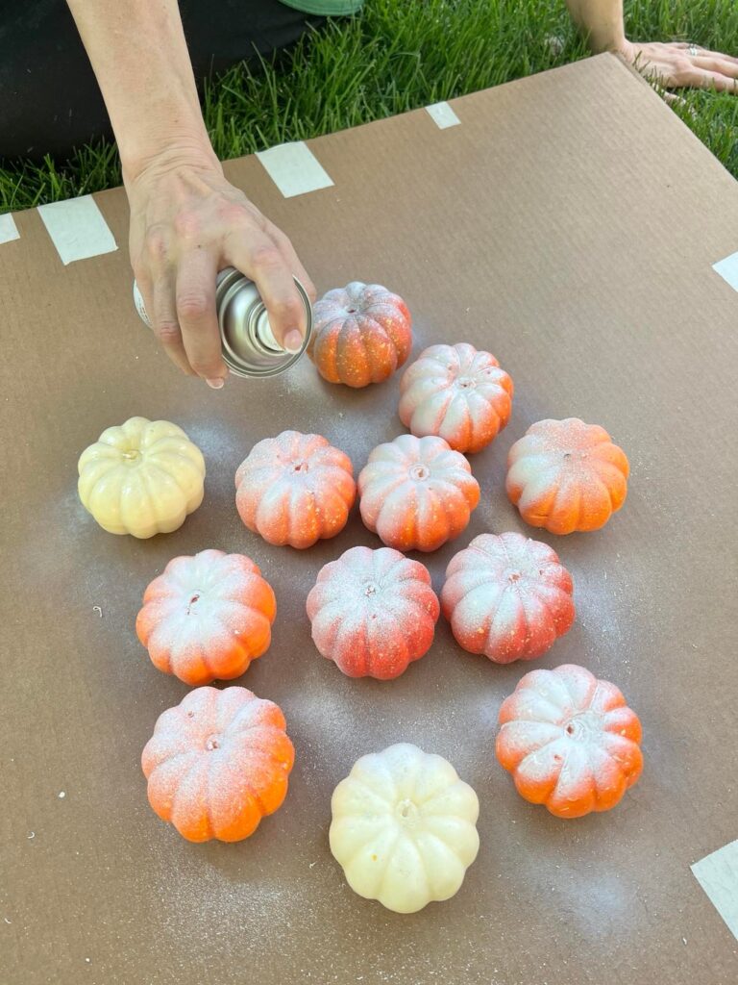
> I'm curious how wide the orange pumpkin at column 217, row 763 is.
Maybe 0.077 m.
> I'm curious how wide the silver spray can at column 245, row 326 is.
Maybe 0.059 m.
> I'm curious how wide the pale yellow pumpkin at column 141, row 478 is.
Maybe 0.077 m.
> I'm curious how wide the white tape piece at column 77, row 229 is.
Maybe 0.047 m.
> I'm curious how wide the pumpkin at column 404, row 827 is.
Maybe 0.076 m.
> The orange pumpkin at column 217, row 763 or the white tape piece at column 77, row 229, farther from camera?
The white tape piece sits farther back.
